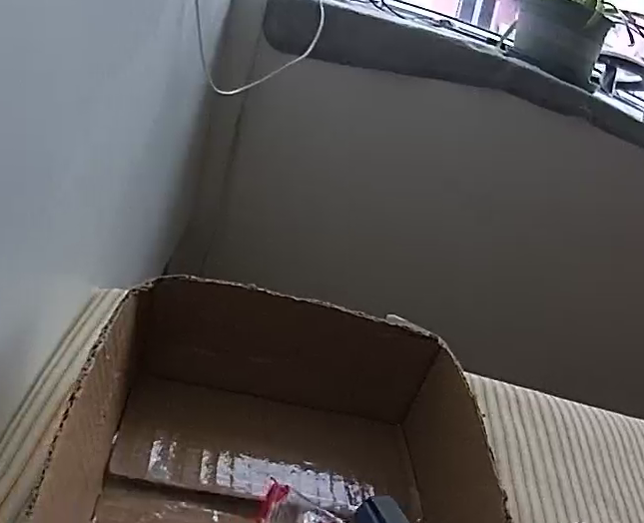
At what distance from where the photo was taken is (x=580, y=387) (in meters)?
0.906

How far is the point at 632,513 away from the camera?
0.338m

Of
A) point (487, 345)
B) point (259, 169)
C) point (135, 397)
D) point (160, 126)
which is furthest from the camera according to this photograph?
point (487, 345)

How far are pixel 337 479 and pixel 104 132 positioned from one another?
0.228 meters

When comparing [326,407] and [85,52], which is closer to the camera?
[85,52]

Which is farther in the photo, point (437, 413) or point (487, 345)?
point (487, 345)

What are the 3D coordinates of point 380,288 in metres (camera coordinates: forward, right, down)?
(0.844, 0.081, 0.036)

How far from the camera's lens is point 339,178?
2.578 ft

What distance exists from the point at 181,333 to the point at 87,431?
96 millimetres

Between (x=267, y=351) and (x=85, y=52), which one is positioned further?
(x=267, y=351)

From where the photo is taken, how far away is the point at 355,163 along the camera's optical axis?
777 millimetres

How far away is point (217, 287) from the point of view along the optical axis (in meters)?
0.300

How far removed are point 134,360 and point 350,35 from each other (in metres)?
0.547

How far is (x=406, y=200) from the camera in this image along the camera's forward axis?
79.3 centimetres

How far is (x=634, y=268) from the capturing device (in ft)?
2.698

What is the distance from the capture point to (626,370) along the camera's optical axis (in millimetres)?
895

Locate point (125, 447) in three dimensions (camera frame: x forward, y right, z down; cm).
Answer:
(26.1, -8.9, 8.5)

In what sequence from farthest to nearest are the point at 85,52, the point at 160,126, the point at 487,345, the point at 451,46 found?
the point at 487,345, the point at 451,46, the point at 160,126, the point at 85,52

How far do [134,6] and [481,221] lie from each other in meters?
0.581

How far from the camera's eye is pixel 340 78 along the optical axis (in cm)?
73.3

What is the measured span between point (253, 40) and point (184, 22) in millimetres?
258

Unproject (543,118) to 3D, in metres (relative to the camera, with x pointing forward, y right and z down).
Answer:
(0.744, 0.291, -0.186)

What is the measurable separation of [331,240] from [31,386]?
566 millimetres
